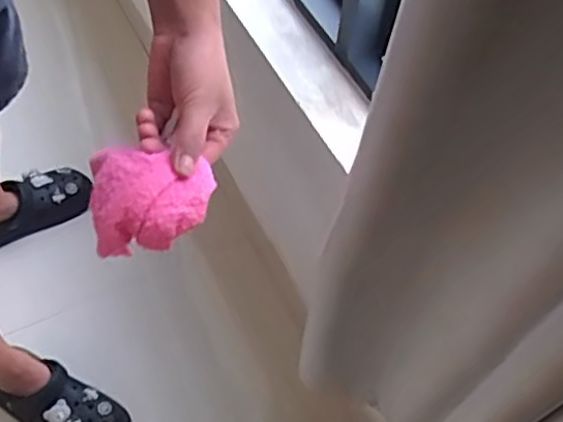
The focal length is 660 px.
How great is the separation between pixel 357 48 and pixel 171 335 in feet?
2.677

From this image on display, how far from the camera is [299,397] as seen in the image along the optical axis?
116.9 centimetres

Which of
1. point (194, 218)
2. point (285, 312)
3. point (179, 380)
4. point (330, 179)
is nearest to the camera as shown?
point (194, 218)

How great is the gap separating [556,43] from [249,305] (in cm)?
86.9

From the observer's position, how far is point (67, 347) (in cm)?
136.3

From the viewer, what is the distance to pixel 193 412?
1337 mm

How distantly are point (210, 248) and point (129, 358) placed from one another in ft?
0.967

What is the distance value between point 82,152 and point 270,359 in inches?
64.17

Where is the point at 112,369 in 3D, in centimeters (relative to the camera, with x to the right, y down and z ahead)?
(-34.9, 32.8, 136.8)

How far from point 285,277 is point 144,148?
0.708 meters

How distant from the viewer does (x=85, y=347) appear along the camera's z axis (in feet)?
4.503

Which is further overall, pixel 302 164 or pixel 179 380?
pixel 179 380

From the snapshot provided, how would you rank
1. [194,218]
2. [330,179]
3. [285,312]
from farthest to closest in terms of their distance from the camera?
1. [285,312]
2. [330,179]
3. [194,218]

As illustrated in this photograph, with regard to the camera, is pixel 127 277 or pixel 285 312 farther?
pixel 127 277

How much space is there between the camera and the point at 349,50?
0.843 metres

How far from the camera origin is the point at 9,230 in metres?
1.188

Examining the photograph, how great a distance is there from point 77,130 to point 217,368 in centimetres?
152.7

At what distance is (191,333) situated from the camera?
1.404 m

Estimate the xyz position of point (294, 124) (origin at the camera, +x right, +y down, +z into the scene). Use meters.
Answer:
(0.017, -0.113, 0.864)

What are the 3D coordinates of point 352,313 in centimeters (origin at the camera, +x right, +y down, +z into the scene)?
(9.5, 13.7, 88.0)

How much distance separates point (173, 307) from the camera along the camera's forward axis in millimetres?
1433

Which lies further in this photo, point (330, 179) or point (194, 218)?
point (330, 179)

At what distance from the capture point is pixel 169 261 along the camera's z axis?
1.445 meters
